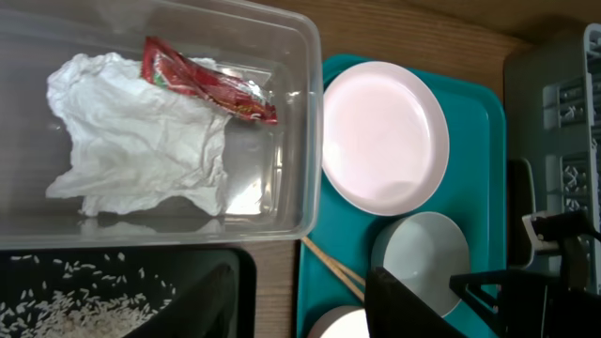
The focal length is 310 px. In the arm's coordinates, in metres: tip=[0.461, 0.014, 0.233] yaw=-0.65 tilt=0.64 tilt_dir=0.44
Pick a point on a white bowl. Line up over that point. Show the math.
White bowl: at (385, 122)
Spot straight below the gripper: (226, 225)
Offset right in the image: about 0.194 m
Offset up in the image: about 0.125 m
Image right, in the arm's axes = (cos(yaw), sin(yaw)) = (cos(-0.65), sin(-0.65)) = (0.796, -0.605)
Image up, in the arm's axes = (-sin(yaw), cos(yaw)) = (0.605, 0.796)
Move = offset right * image right + offset up * image up = 0.194 * (0.796, -0.605) + 0.125 * (0.605, 0.796) = (0.230, -0.018) m
Goal = tip + move = (0.461, 0.014) + (0.230, -0.018) = (0.691, -0.004) m
Distance to move = sqrt(0.230^2 + (-0.018)^2) = 0.231 m
Already lined up (within 0.02 m)? 0.231 >= 0.02, so no
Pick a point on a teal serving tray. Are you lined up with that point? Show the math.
Teal serving tray: at (468, 198)
Spot straight below the gripper: (226, 225)
Offset right in the image: about 0.331 m
Offset up in the image: about 0.031 m
Image right, in the arm's axes = (cos(yaw), sin(yaw)) = (cos(-0.65), sin(-0.65)) = (0.796, -0.605)
Image up, in the arm's axes = (-sin(yaw), cos(yaw)) = (0.605, 0.796)
Move = offset right * image right + offset up * image up = 0.331 * (0.796, -0.605) + 0.031 * (0.605, 0.796) = (0.282, -0.176) m
Goal = tip + move = (0.461, 0.014) + (0.282, -0.176) = (0.743, -0.162) m
Distance to move = sqrt(0.282^2 + (-0.176)^2) = 0.332 m
Lined up (within 0.02 m)? 0.332 >= 0.02, so no
